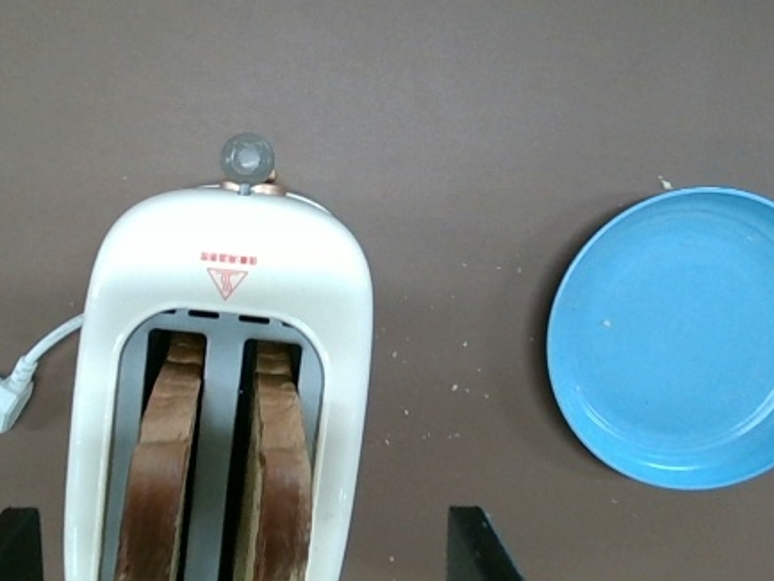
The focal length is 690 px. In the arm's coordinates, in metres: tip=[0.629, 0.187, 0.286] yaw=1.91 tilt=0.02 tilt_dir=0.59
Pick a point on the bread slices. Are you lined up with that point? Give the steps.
Bread slices: pixel (277, 517)
Spot straight below the gripper: (264, 366)
Error right in the picture ≈ 0.006 m
Error up in the picture ≈ -0.024 m
Picture right, in the arm's axes = (cos(yaw), sin(yaw)) = (cos(1.91), sin(1.91)) = (-0.333, 0.943)
Picture up, in the arm's axes = (-sin(yaw), cos(yaw)) = (-0.943, -0.333)
Move = error right * picture right + error up * picture up = 0.006 * (-0.333, 0.943) + (-0.024) * (-0.943, -0.333) = (0.021, 0.014) m
New position = tip + move = (0.629, 0.187) + (0.021, 0.014) = (0.650, 0.201) m
Distance to move = sqrt(0.021^2 + 0.014^2) = 0.025 m
Lined up (within 0.02 m)? 0.025 >= 0.02, so no
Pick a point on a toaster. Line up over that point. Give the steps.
Toaster: pixel (222, 414)
Spot straight below the gripper: (264, 366)
Error right in the picture ≈ -0.019 m
Error up in the picture ≈ -0.020 m
Picture right, in the arm's axes = (cos(yaw), sin(yaw)) = (cos(1.91), sin(1.91)) = (-0.333, 0.943)
Picture up, in the arm's axes = (-sin(yaw), cos(yaw)) = (-0.943, -0.333)
Move = error right * picture right + error up * picture up = -0.019 * (-0.333, 0.943) + (-0.020) * (-0.943, -0.333) = (0.025, -0.011) m
New position = tip + move = (0.629, 0.187) + (0.025, -0.011) = (0.654, 0.176) m
Distance to move = sqrt(0.025^2 + (-0.011)^2) = 0.027 m
Lined up before the move (within 0.02 m)? 0.027 >= 0.02, so no
